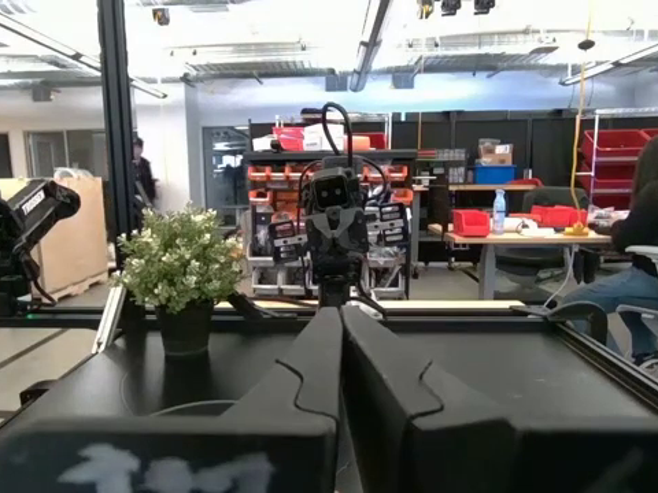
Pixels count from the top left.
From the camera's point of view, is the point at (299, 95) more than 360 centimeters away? yes
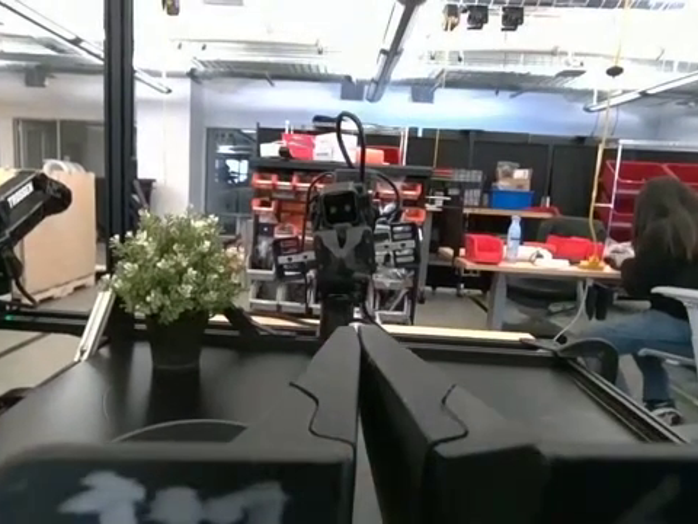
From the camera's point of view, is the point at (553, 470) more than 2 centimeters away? yes
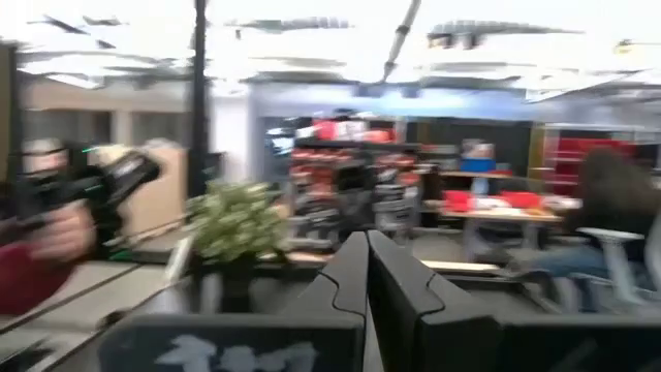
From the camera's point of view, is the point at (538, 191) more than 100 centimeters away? yes
